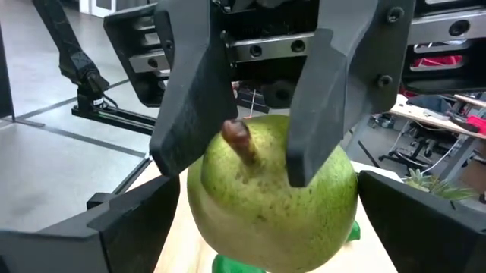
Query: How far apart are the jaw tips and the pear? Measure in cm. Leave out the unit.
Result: 3.2
